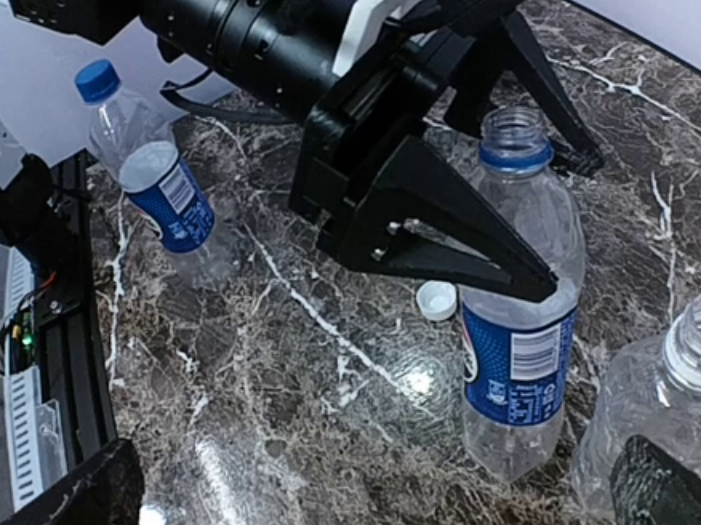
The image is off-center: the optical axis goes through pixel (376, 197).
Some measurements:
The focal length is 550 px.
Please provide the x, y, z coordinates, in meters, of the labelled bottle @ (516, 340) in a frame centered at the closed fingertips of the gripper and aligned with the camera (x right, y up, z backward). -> [0.061, -0.010, -0.135]
